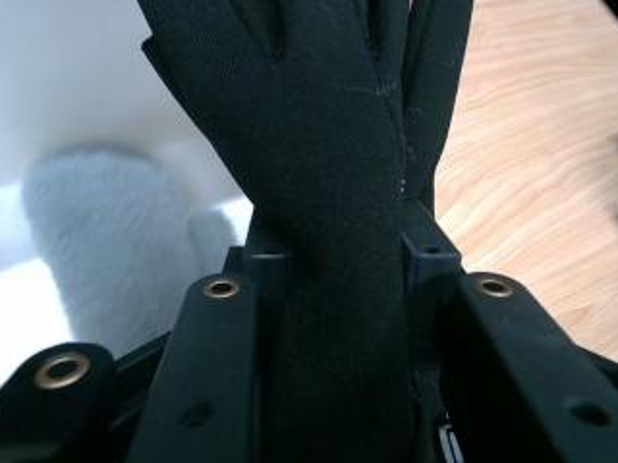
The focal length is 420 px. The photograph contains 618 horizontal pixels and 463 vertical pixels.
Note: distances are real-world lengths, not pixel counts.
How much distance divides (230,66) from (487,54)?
1.488 ft

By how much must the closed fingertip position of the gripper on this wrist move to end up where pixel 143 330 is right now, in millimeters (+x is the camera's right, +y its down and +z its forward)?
(-109, 58, 141)

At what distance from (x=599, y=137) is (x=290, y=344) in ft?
1.656

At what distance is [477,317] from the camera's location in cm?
7.1

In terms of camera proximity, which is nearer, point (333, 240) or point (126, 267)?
point (333, 240)

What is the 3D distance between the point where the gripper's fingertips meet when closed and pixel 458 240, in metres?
0.267

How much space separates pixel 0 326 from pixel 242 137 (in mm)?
229

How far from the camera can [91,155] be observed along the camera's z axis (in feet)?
0.910

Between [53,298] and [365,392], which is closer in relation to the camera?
[365,392]

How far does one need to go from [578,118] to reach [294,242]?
0.491 m

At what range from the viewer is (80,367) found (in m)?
0.060

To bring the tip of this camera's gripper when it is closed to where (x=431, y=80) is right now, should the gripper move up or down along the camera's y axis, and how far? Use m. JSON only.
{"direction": "up", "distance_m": 0.041}

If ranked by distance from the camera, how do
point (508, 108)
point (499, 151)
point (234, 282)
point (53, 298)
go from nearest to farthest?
point (234, 282) → point (53, 298) → point (499, 151) → point (508, 108)

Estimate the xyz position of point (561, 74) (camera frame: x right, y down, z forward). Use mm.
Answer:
(291, -182, 483)

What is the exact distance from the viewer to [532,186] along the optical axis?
40.0cm

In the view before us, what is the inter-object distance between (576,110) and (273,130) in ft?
1.627

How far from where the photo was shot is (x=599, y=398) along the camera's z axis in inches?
2.07

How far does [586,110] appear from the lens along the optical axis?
0.470 metres

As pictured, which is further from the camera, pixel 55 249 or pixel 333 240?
pixel 55 249

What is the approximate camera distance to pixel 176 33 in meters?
0.088

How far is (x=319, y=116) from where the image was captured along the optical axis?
0.296ft

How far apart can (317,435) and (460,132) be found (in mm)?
369

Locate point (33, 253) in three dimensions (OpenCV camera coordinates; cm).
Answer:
(-17.0, 1.4, 25.6)

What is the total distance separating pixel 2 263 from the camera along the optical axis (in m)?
0.249

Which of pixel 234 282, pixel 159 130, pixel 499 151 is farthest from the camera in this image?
pixel 499 151

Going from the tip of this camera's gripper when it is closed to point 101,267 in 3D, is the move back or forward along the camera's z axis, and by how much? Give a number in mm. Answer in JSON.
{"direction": "forward", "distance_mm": 146}

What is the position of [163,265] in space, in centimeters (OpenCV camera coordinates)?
(-9.4, 2.2, 26.8)
